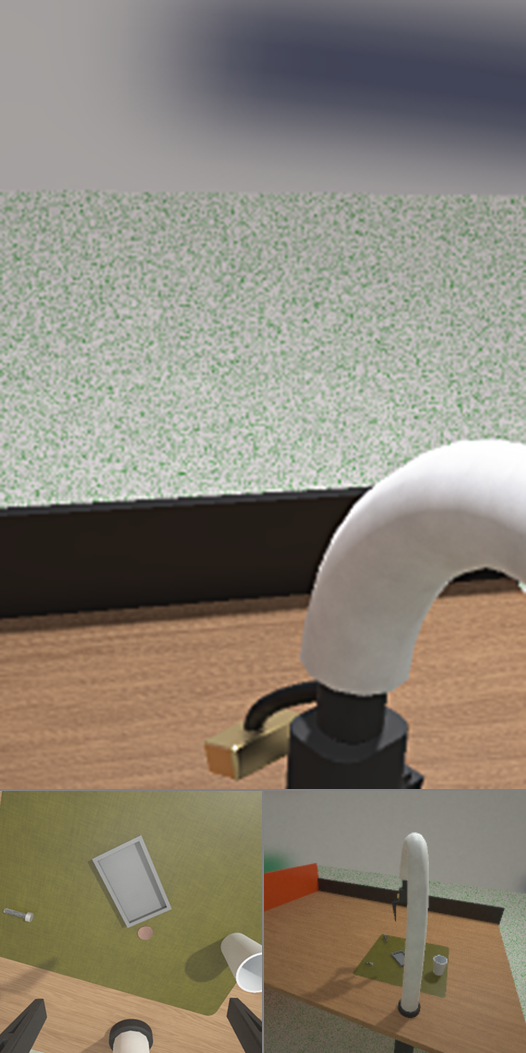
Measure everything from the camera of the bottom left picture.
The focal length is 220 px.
The separation between the fingertips and the tray located at 132,882 measures 24.0 cm.
The separation between the fingertips and the cup located at 255,968 measures 30.4 cm.
